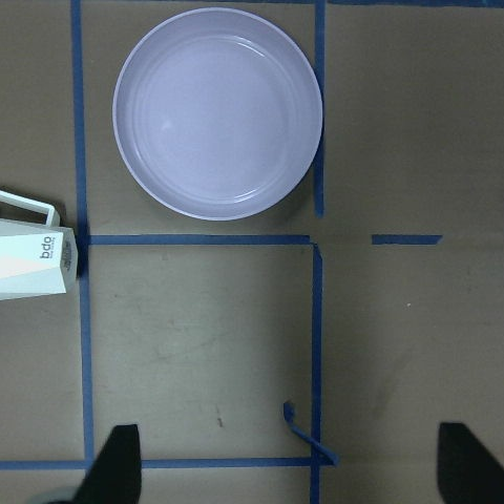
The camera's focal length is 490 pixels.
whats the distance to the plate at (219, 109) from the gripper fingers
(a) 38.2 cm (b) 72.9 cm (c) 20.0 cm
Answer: (a) 38.2 cm
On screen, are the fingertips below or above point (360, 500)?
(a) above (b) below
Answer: (a) above
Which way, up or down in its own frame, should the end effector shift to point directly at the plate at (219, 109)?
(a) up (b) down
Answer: (a) up
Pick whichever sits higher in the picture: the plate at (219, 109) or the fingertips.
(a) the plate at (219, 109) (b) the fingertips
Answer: (a) the plate at (219, 109)
